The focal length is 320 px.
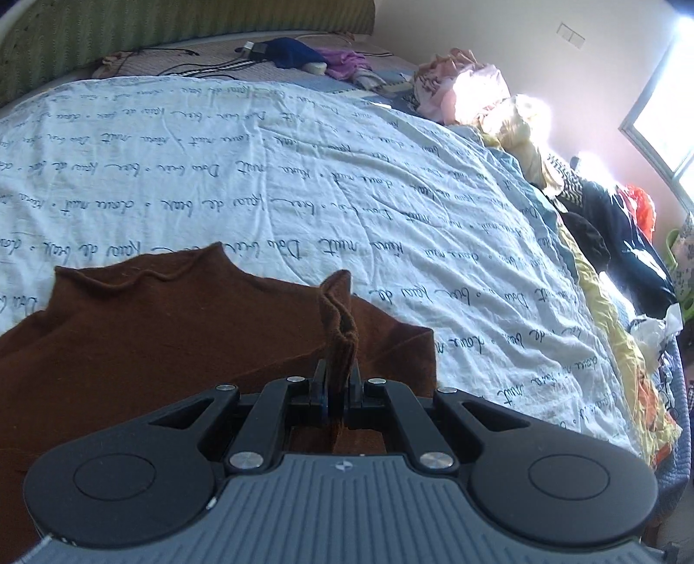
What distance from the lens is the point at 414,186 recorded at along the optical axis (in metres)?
0.47

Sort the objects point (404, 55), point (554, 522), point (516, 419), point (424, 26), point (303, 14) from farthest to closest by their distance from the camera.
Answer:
point (404, 55)
point (424, 26)
point (303, 14)
point (516, 419)
point (554, 522)

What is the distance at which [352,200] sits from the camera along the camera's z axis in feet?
1.34

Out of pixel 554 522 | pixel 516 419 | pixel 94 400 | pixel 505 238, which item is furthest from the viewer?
pixel 505 238

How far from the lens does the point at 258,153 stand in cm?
39.8

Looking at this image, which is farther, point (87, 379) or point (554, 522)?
point (87, 379)

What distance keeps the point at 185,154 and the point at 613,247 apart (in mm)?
1039

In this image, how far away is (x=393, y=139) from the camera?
53.8 centimetres

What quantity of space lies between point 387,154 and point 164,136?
0.35 meters

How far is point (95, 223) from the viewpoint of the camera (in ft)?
0.86

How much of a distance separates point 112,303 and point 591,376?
57.1 centimetres

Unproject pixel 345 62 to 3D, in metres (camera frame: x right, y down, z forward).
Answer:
(0.012, -0.726, 0.844)

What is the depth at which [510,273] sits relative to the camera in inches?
15.89

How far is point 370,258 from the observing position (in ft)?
1.17

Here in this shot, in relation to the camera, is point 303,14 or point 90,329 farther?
point 303,14

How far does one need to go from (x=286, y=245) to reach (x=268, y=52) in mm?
816

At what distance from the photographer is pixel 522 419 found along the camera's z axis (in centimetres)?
7.2

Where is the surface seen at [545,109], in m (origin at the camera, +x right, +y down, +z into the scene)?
(0.611, -0.546, 0.717)

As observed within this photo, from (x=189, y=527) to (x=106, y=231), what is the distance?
325 mm

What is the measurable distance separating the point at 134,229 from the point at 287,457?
0.31m

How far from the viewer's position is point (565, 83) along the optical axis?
131.9 centimetres

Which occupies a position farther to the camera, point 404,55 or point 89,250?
point 404,55

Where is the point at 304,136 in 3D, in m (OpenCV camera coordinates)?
(-0.057, -0.234, 0.450)
